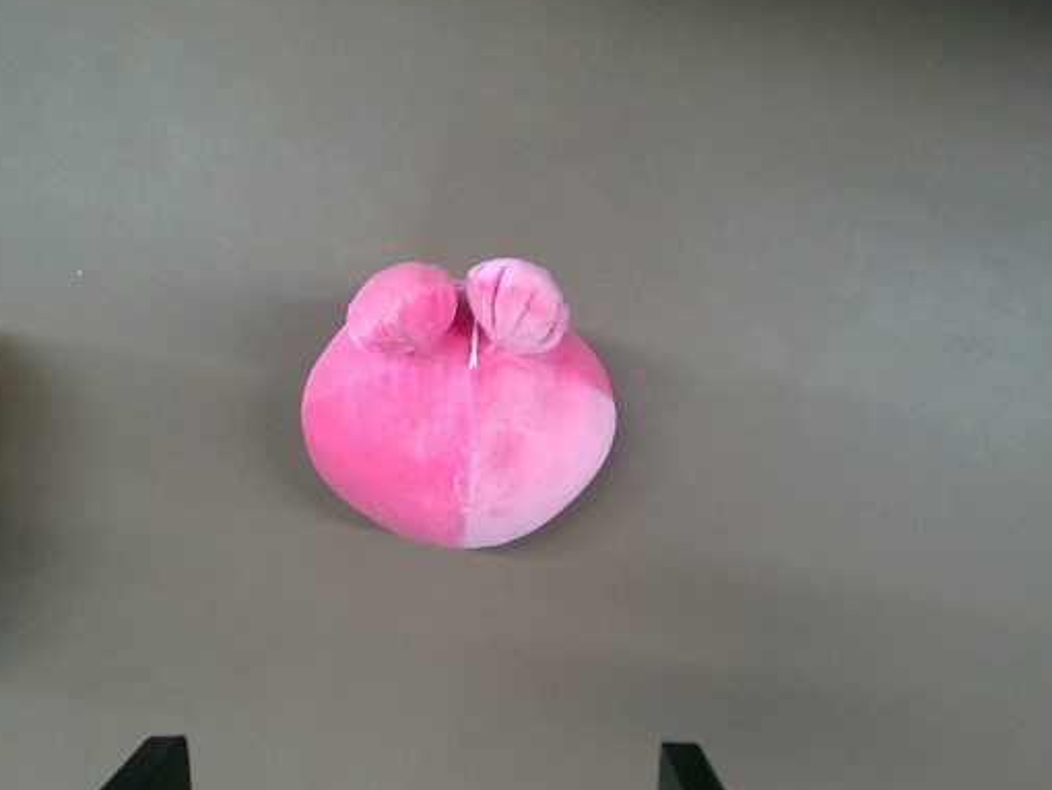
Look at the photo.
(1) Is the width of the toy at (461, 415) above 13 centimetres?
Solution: Yes
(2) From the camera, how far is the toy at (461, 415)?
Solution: Roughly 42.4 centimetres from the viewpoint.
